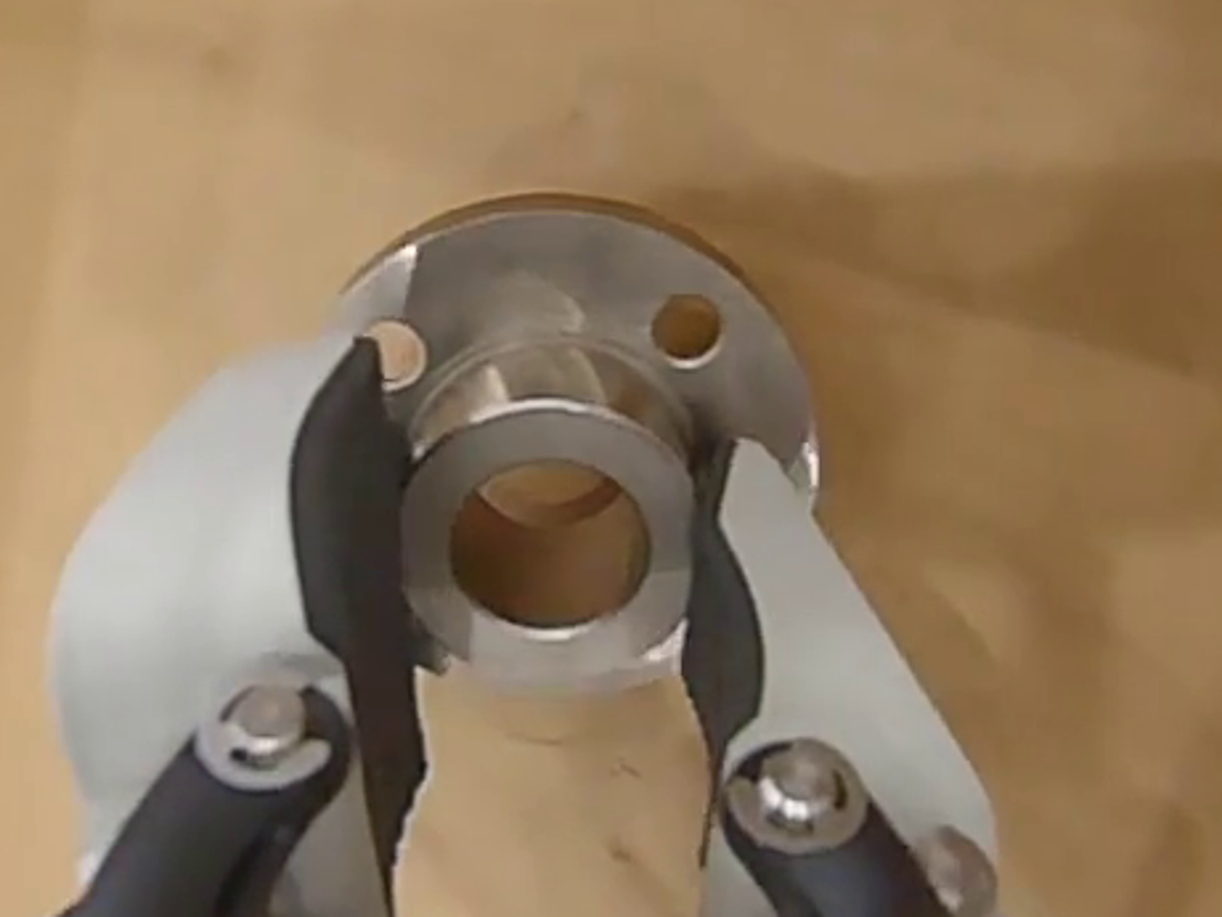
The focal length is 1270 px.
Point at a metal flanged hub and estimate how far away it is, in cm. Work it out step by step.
Location: (568, 351)
Edges: (539, 200), (652, 677)
Span in the image = √((652 − 539)² + (677 − 200)²) = 490 px
Real span ≈ 4.9 cm
Depth = focal length × real span ÷ span in the image = 1270 × 4.9 ÷ 490 = 12.7 cm
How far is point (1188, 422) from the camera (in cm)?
12.2
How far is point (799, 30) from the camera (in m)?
0.128
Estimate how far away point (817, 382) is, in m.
0.135
